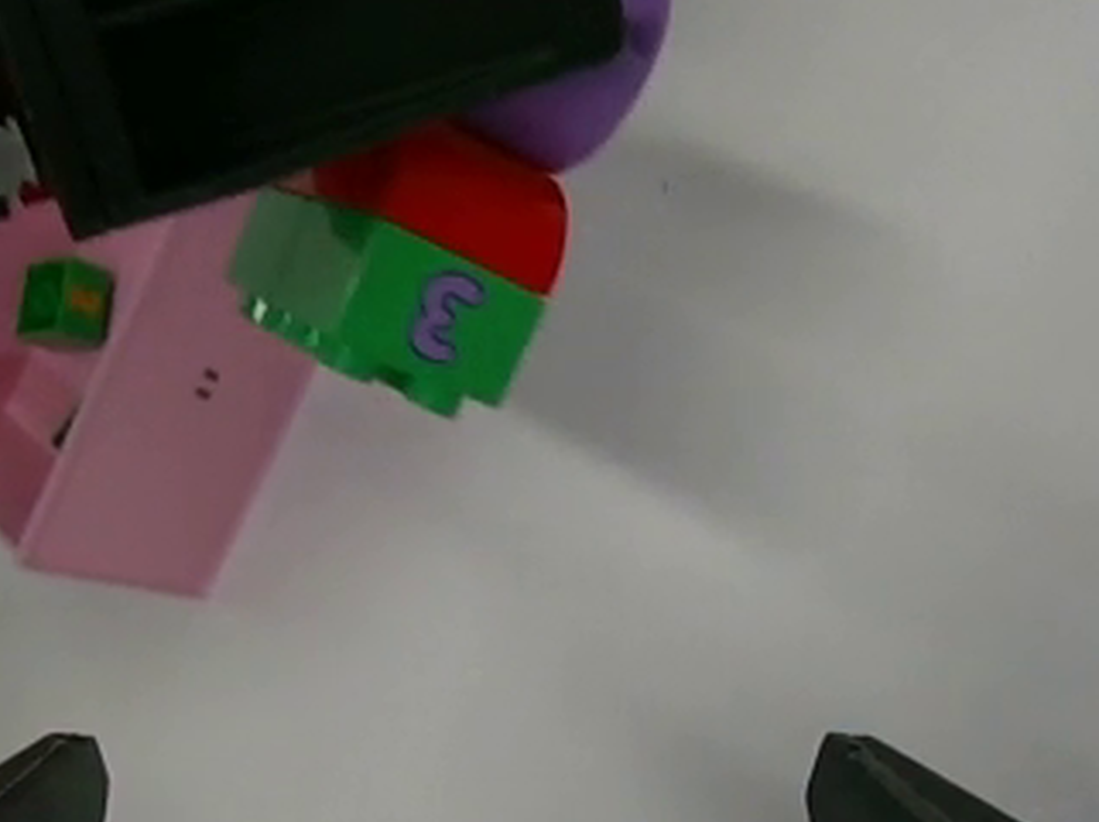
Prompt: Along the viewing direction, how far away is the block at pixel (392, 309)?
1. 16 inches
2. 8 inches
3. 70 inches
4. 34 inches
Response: 2

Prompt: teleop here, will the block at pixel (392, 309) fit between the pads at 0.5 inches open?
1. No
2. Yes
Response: 1

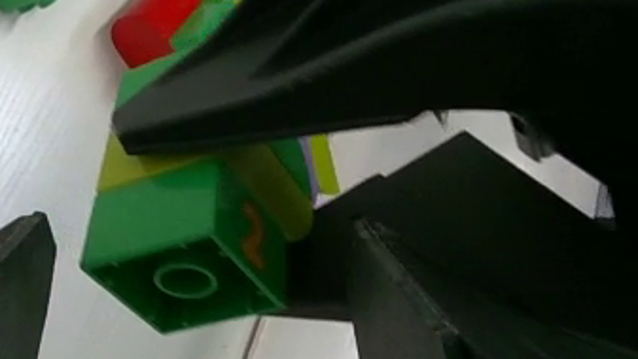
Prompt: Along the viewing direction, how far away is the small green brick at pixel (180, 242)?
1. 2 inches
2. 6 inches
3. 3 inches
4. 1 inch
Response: 2

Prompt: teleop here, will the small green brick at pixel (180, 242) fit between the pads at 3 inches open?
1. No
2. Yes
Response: 2

